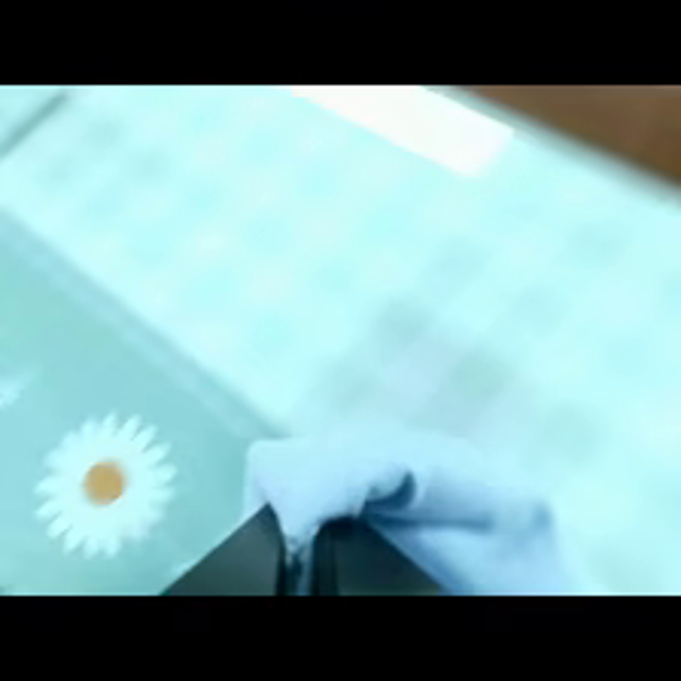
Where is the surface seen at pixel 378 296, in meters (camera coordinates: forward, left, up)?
(0.586, -0.070, 0.069)

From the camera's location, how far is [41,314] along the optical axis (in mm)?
656

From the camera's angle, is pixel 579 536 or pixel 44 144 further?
pixel 44 144

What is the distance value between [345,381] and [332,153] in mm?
229

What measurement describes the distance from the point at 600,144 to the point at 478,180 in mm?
102

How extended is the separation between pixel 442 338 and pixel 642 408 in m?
0.154

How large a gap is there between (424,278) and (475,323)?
0.060 m

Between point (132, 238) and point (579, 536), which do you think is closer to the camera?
point (579, 536)

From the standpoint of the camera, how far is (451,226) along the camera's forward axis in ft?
1.961

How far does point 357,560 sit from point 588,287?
1.545ft

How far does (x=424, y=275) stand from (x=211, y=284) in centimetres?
19.0

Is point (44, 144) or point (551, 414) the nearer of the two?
point (551, 414)

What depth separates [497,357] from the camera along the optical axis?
544 mm

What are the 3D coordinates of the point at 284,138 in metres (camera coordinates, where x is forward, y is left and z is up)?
(0.669, 0.011, 0.231)

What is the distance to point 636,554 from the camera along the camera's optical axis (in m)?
0.462

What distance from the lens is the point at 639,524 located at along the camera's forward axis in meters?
0.470

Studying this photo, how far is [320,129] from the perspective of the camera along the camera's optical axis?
663 mm

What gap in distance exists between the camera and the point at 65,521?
56.8 centimetres

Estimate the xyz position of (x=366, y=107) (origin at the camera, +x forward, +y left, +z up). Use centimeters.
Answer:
(65.9, -6.7, 25.6)

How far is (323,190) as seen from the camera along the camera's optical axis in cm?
63.8

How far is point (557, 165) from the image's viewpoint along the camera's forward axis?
0.595 metres
